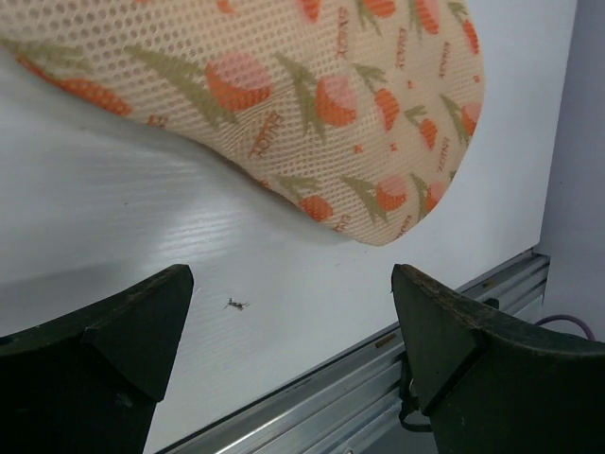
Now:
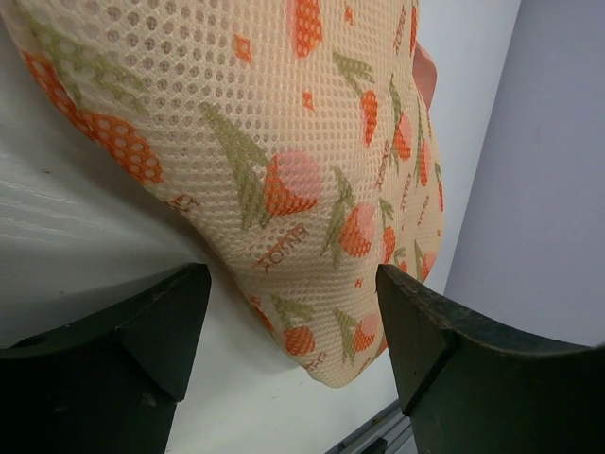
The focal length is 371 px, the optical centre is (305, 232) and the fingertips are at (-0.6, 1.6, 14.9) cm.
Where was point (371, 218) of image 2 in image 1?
[346, 87]
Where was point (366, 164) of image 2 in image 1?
[316, 39]
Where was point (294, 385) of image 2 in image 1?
[359, 253]
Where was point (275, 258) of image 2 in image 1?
[263, 145]
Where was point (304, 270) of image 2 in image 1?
[295, 150]
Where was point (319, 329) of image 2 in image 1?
[332, 196]
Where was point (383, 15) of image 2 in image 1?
out of view
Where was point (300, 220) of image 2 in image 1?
[271, 108]
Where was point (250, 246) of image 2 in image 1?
[240, 141]
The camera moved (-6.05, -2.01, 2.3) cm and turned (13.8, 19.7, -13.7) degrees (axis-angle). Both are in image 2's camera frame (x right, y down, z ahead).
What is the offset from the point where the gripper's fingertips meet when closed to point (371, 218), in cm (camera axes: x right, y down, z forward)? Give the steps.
In image 1: (346, 87)
Lens distortion: small
With the camera's turn undone = (346, 87) rotated by (-13.8, -19.7, 13.7) degrees = (240, 180)
Shift in x = 240 − 371 = -131 px
Pixels from centre = 240 − 305 = -65 px
Depth = (focal length × move right − pixels from centre × move ahead) / shift = (371 × (-6.05) − (-65) × 2.3) / (-131) = (-2244.55 − (-149.5)) / (-131) = -2095.05 / (-131) = 16.0 cm
Right of the camera = (x − centre x) × depth / focal length = (371 − 305) × 16.0 / 371 = 2.8 cm
Down from the camera = (y − centre y) × depth / focal length = (218 − 232) × 16.0 / 371 = -0.6 cm
From the fingertips = (right, down, depth) − fingertips = (2.8, -0.6, 16.0) − (-0.6, 1.6, 14.9) = (3.4, -2.2, 1.1) cm
Would closing now pinch that exact spot? no
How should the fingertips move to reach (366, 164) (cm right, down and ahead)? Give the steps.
In image 1: (316, 39)
Lens distortion: small
With the camera's turn undone = (316, 39) rotated by (-13.8, -19.7, 13.7) degrees = (224, 130)
Shift in x = 224 − 366 = -142 px
Pixels from centre = 224 − 305 = -81 px
Depth = (focal length × move right − pixels from centre × move ahead) / shift = (371 × (-6.05) − (-81) × 2.3) / (-142) = (-2244.55 − (-186.3)) / (-142) = -2058.25 / (-142) = 14.5 cm
Right of the camera = (x − centre x) × depth / focal length = (366 − 305) × 14.5 / 371 = 2.4 cm
Down from the camera = (y − centre y) × depth / focal length = (164 − 232) × 14.5 / 371 = -2.7 cm
From the fingertips = (right, down, depth) − fingertips = (2.4, -2.7, 14.5) − (-0.6, 1.6, 14.9) = (3.0, -4.3, -0.4) cm
Would closing now pinch that exact spot? no
